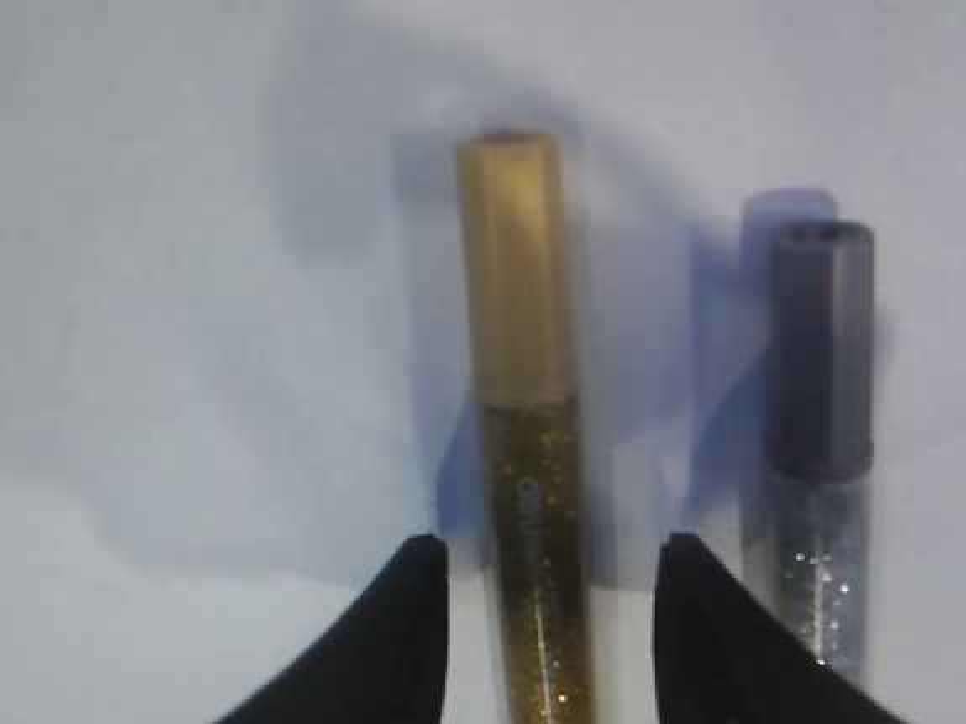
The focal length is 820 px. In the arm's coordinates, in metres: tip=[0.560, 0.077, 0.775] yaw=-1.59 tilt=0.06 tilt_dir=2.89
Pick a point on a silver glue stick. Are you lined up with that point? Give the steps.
Silver glue stick: at (820, 422)
Where the gripper would land: (554, 592)
Gap right in the image ≈ 0.034 m
Gap up in the image ≈ 0.030 m
Image right, in the arm's axes = (cos(yaw), sin(yaw)) = (cos(-1.59), sin(-1.59)) = (-0.019, -1.000)
Image up, in the arm's axes = (-sin(yaw), cos(yaw)) = (1.000, -0.019)
Move = gap right × image right + gap up × image up = 0.034 × (-0.019, -1.000) + 0.030 × (1.000, -0.019) = (0.029, -0.035) m
Target = tip + move = (0.560, 0.077) + (0.029, -0.035) = (0.589, 0.042) m
Distance to move = √(0.029² + (-0.035)²) = 0.045 m
Lined up (within 0.02 m)? 0.045 ≥ 0.02, so no
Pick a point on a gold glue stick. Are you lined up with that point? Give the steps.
Gold glue stick: at (530, 503)
Where the gripper would land: (554, 592)
Gap right in the image ≈ -0.003 m
Gap up in the image ≈ 0.018 m
Image right, in the arm's axes = (cos(yaw), sin(yaw)) = (cos(-1.59), sin(-1.59)) = (-0.019, -1.000)
Image up, in the arm's axes = (-sin(yaw), cos(yaw)) = (1.000, -0.019)
Move = gap right × image right + gap up × image up = -0.003 × (-0.019, -1.000) + 0.018 × (1.000, -0.019) = (0.018, 0.003) m
Target = tip + move = (0.560, 0.077) + (0.018, 0.003) = (0.578, 0.080) m
Distance to move = √(0.018² + 0.003²) = 0.018 m
Lined up (within 0.02 m)? 0.018 < 0.02, so yes
